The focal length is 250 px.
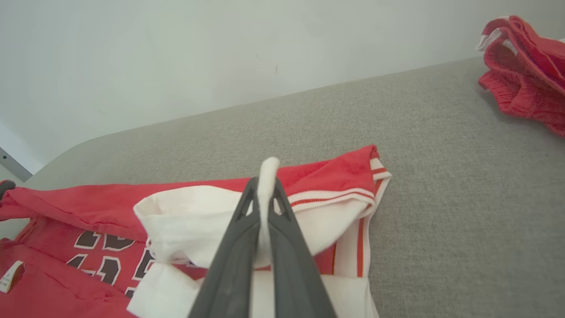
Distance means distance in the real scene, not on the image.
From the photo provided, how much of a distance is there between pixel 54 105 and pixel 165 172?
2.538 ft

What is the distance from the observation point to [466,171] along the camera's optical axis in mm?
181

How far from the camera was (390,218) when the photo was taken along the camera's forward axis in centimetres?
16.7

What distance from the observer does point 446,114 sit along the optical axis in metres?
0.238

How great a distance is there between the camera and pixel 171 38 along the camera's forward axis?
55.5cm

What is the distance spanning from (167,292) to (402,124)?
242 mm

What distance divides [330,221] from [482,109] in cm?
19.5

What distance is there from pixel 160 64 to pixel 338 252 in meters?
0.628

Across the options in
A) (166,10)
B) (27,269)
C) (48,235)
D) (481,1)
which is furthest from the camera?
(166,10)

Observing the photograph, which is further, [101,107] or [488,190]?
[101,107]

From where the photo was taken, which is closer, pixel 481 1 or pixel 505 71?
pixel 505 71

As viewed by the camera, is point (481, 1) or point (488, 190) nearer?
point (488, 190)

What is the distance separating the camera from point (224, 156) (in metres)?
0.290

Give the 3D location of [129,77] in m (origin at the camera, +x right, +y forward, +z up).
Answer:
(-0.403, 0.640, 0.214)

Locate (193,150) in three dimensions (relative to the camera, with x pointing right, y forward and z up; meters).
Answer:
(-0.119, 0.328, 0.012)

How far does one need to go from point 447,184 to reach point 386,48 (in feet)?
1.286

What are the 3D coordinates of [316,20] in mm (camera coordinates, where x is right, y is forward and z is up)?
(64, 483, 262)

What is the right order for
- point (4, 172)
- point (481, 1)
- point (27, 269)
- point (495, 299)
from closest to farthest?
point (495, 299), point (27, 269), point (481, 1), point (4, 172)

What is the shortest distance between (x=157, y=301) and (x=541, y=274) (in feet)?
0.703

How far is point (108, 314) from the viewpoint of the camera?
15.8 centimetres

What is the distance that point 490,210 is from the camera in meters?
0.154

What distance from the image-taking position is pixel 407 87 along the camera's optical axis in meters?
0.308

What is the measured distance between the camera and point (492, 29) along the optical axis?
0.760 ft
